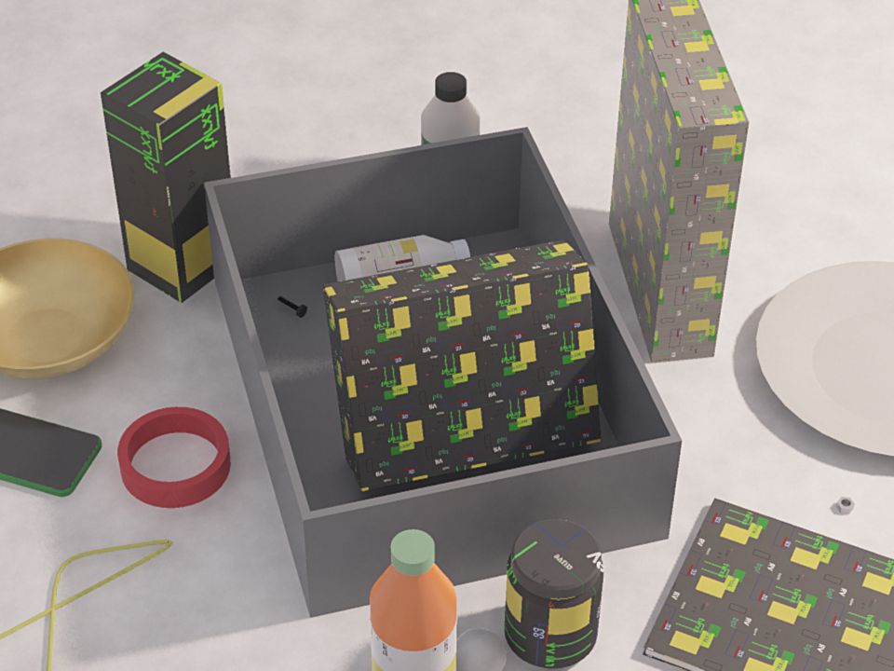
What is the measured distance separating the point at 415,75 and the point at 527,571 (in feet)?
2.444

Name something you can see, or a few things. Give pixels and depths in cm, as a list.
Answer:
- bolt (298, 308): 173.5 cm
- bowl (60, 306): 174.9 cm

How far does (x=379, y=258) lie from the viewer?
5.662 feet

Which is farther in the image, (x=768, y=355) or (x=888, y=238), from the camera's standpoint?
(x=888, y=238)

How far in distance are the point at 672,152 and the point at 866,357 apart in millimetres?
302

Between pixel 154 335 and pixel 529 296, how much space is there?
38.2 cm

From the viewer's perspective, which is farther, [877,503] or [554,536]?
[877,503]

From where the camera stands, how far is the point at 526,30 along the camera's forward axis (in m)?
2.061

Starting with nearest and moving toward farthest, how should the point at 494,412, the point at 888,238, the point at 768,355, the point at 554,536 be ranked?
the point at 554,536
the point at 494,412
the point at 768,355
the point at 888,238

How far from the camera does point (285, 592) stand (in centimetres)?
152.5

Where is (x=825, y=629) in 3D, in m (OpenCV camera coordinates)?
(0.294, 0.229, 1.491)

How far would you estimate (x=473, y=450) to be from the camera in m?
1.577

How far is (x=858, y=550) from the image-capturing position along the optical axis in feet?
5.073

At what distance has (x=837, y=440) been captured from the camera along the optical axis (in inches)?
64.73

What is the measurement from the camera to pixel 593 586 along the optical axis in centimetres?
142.4

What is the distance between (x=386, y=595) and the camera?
133.1 cm

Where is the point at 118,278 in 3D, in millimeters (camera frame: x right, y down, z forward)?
(-297, -52, 1732)

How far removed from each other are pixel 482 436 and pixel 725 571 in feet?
0.737
